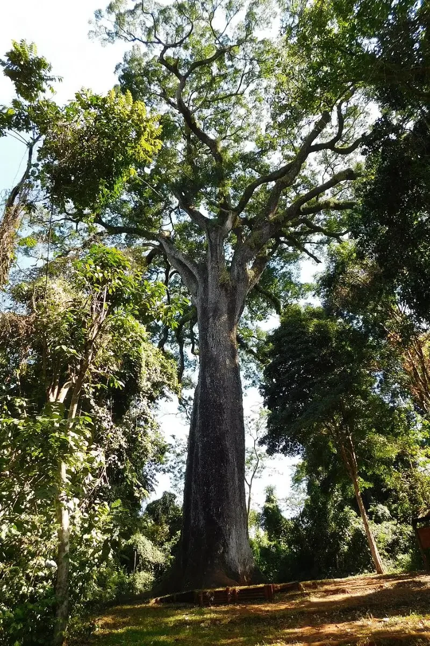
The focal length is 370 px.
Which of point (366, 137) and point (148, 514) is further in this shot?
point (148, 514)

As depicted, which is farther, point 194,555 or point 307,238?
point 307,238

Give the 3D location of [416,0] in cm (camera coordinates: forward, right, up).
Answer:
(414, 224, 357)

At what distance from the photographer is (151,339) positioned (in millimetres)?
12961

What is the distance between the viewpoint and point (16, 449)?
2.92 metres

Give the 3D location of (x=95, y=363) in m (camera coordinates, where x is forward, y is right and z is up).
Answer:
(4.32, -1.38, -0.46)

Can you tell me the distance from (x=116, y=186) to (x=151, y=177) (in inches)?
259

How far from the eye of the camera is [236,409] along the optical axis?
25.4 feet

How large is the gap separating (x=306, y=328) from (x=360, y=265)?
2.49m

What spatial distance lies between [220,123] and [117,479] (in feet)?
37.2

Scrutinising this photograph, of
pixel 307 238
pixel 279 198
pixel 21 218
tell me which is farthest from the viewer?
pixel 307 238

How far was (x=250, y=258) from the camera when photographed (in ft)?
33.1

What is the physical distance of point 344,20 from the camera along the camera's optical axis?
5070mm

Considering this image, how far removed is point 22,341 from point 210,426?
422cm

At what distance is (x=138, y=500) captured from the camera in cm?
988

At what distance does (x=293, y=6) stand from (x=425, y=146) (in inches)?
226

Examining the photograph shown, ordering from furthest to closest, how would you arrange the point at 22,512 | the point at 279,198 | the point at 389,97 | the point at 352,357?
the point at 279,198 > the point at 352,357 > the point at 389,97 > the point at 22,512

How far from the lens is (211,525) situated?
20.9 ft

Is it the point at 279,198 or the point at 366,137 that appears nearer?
the point at 366,137

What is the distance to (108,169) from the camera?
4520 millimetres

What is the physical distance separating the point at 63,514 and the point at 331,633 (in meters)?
2.28

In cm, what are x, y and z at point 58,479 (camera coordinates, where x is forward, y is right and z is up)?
(285, -120, -119)

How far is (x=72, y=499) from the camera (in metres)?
2.99
